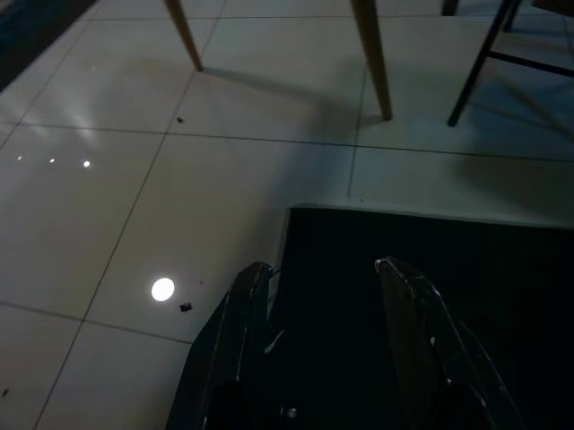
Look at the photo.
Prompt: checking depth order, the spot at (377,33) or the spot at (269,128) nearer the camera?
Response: The spot at (377,33).

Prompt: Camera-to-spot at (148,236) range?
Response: About 888 mm.

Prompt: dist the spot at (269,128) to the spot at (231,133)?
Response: About 105 mm.

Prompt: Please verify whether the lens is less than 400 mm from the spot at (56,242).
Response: Nope.

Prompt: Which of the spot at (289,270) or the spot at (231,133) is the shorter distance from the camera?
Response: The spot at (289,270).

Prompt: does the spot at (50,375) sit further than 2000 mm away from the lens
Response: Nope.

